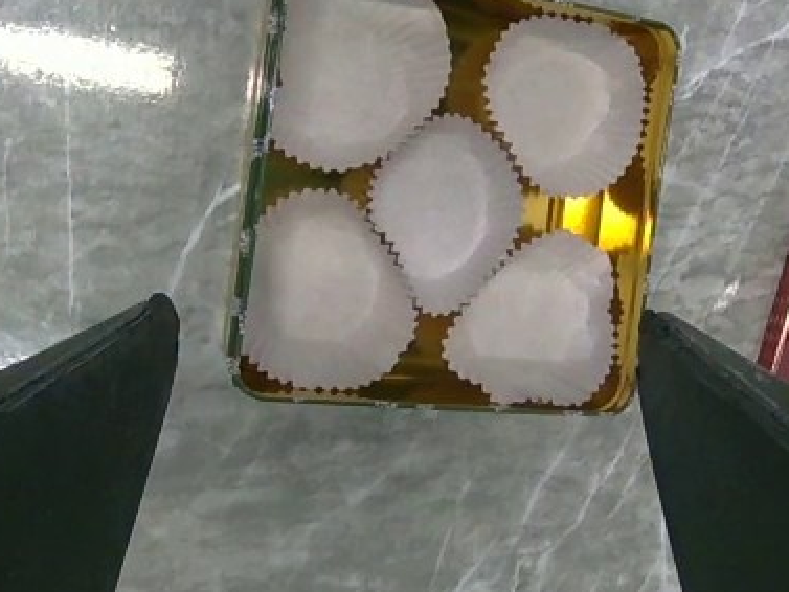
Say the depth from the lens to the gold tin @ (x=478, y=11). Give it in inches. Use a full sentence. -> Relative to the camera, the gold tin @ (x=478, y=11) sits at a depth of 14 inches.
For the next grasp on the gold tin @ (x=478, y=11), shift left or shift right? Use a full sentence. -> To bring the tool in line with the gold tin @ (x=478, y=11), nudge it right.
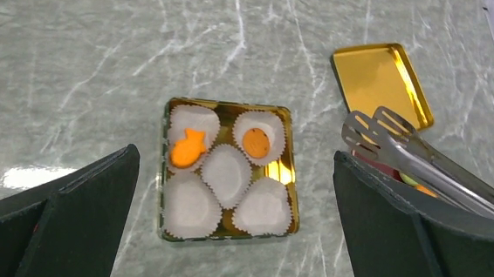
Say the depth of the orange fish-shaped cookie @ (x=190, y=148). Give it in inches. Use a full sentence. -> Relative to the camera, the orange fish-shaped cookie @ (x=190, y=148) sits at a depth of 17 inches.
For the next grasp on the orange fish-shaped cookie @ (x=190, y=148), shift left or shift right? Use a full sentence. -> To bring the tool in line with the orange fish-shaped cookie @ (x=190, y=148), nudge it left.
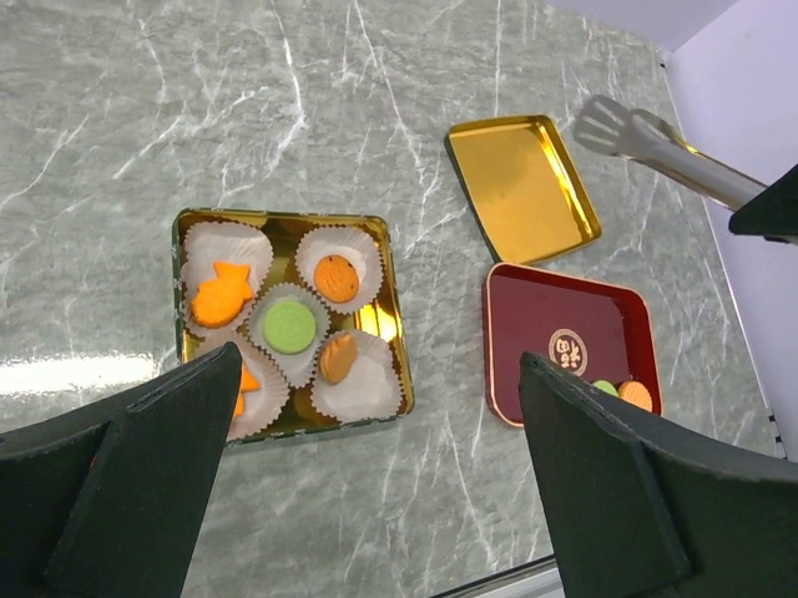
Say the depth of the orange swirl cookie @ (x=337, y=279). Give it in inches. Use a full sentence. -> Relative to the camera, the orange swirl cookie @ (x=337, y=279) sits at a depth of 17 inches.
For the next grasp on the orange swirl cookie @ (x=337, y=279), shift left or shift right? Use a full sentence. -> To bring the tool in line with the orange swirl cookie @ (x=337, y=279), nudge it left.
